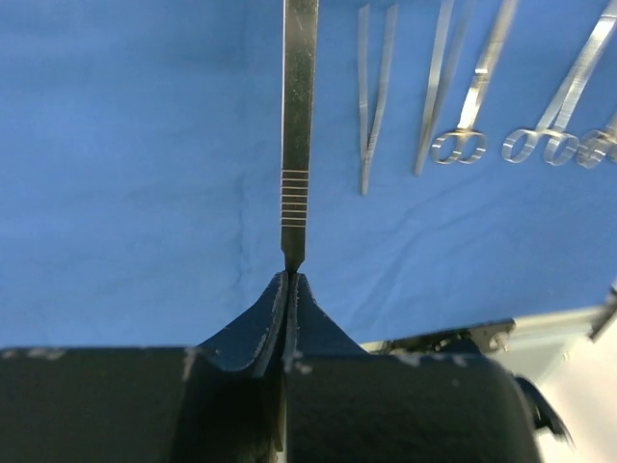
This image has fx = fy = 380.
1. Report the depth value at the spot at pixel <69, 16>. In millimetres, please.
~203 mm
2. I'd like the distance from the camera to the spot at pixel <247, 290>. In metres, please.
~0.355 m
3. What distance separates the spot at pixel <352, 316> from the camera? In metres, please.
~0.421 m
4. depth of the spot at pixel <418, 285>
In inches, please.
~16.5 in
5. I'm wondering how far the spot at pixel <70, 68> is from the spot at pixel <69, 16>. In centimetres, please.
~2.7 cm
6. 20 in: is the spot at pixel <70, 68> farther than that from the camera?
nope
